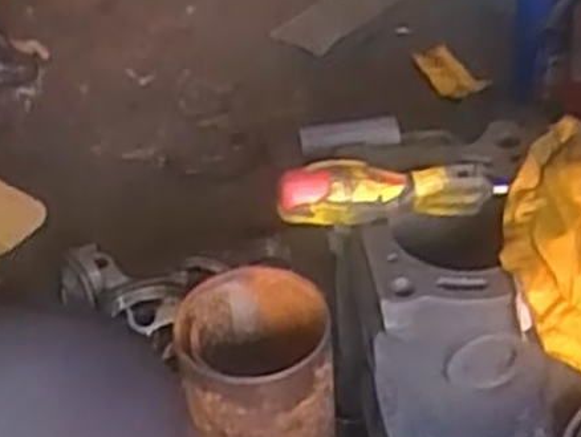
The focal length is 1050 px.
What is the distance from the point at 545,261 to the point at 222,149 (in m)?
0.590

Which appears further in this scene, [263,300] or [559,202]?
[263,300]

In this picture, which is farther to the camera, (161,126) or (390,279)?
(161,126)

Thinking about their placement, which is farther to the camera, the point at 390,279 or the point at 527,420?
the point at 527,420

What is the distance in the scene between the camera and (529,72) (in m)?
0.989

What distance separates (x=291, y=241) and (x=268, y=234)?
0.035 meters

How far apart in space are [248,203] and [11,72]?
0.373 metres

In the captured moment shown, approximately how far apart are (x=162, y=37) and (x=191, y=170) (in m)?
0.221

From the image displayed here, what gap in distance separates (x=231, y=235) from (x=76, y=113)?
312mm

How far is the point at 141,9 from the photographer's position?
1.241 m

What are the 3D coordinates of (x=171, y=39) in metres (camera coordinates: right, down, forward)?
(-0.135, -0.204, 1.238)

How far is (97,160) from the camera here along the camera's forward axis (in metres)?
1.127

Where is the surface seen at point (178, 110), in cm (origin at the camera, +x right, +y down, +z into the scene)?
(-11.9, -11.5, 115.7)

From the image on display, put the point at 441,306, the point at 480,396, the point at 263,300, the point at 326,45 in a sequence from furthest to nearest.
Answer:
the point at 326,45, the point at 263,300, the point at 480,396, the point at 441,306

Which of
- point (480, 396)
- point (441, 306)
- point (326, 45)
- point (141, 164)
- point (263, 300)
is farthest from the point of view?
point (326, 45)

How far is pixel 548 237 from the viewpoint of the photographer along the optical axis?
1.822 feet

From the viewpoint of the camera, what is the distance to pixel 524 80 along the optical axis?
3.280 feet

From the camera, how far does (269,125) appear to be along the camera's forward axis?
1117 mm

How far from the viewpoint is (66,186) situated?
1.111 m

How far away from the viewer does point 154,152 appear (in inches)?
43.38

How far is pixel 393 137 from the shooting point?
2.187 feet

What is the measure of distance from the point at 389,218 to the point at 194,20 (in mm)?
756

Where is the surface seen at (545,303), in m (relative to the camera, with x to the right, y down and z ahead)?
(0.134, 0.044, 0.542)
